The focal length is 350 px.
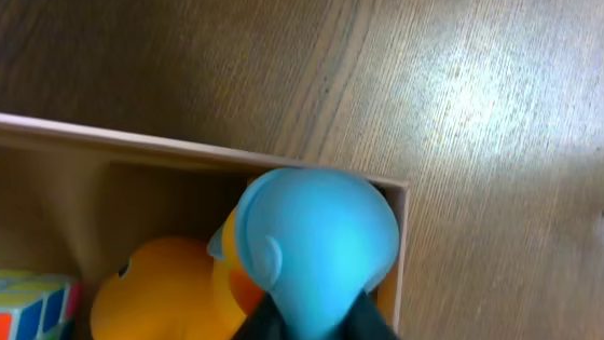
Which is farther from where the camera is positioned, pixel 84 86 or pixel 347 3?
pixel 347 3

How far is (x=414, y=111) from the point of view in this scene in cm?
22.9

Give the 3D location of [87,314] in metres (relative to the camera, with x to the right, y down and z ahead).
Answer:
(-0.109, 0.074, 0.181)

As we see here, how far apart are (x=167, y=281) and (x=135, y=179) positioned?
0.068 metres

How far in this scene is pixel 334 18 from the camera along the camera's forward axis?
0.221 metres

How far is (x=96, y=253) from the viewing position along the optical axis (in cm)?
18.2

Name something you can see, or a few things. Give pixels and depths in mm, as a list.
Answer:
- blue toy [317,240]: 79 mm
- orange toy [156,303]: 142 mm

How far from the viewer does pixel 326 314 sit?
0.247ft

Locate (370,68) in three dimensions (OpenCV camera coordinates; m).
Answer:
(0.044, -0.065, 0.224)

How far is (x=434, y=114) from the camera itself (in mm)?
232

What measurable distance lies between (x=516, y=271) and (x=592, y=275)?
7.1cm

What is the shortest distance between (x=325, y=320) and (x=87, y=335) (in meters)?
0.163

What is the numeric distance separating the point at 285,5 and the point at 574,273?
0.279 meters

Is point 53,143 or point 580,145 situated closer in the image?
point 53,143

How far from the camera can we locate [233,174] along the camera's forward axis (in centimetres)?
19.8

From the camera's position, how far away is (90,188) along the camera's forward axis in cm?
18.4

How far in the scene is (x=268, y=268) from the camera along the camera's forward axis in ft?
0.259

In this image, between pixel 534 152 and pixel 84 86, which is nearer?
pixel 84 86
